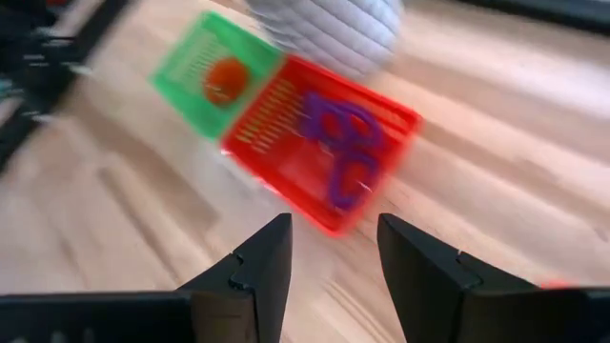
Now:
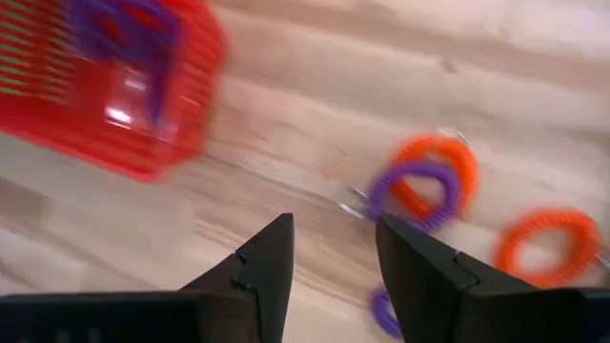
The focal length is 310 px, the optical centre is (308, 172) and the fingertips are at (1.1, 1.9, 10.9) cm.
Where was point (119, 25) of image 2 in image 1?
[336, 122]
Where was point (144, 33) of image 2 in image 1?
[352, 134]
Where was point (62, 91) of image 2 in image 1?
[267, 147]
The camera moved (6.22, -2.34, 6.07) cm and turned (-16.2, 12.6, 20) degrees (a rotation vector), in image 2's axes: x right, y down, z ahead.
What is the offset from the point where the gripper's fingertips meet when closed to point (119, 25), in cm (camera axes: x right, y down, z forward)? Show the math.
In image 1: (336, 122)
Lens distortion: small
With the camera's turn undone = (336, 122) rotated by (16.2, -12.6, -20) degrees = (231, 30)
Disparity in x = 231 - 119 = 112 px
Pixels from centre = 231 - 308 = -77 px
Depth = (focal length * move right - pixels from centre * move ahead) / disparity = (310 * 6.22 - (-77) * 6.07) / 112 = (1928.2 - (-467.39)) / 112 = 2395.59 / 112 = 21.4 cm
Right of the camera ~ -13.2 cm
Down from the camera ~ -10.3 cm
From the fingertips = (right, down, depth) - fingertips = (-13.2, -10.3, 21.4) - (1.1, 1.9, 10.9) = (-14.3, -12.2, 10.5) cm
Is that point where the fingertips would close? no
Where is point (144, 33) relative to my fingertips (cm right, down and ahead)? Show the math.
In image 1: (352, 134)
Lens distortion: small
With the camera's turn undone = (352, 134) rotated by (16.2, -12.6, -20) degrees = (252, 39)
Disparity in x = 252 - 144 = 108 px
Pixels from centre = 252 - 308 = -56 px
Depth = (focal length * move right - pixels from centre * move ahead) / disparity = (310 * 6.22 - (-56) * 6.07) / 108 = (1928.2 - (-339.92)) / 108 = 2268.12 / 108 = 21.0 cm
Right of the camera = (x - centre x) * depth / focal length = (144 - 308) * 21.0 / 310 = -11.1 cm
Down from the camera = (y - centre y) * depth / focal length = (33 - 172) * 21.0 / 310 = -9.4 cm
From the fingertips = (right, down, depth) - fingertips = (-11.1, -9.4, 21.0) - (1.1, 1.9, 10.9) = (-12.2, -11.3, 10.1) cm
Is that point where the fingertips would close? no
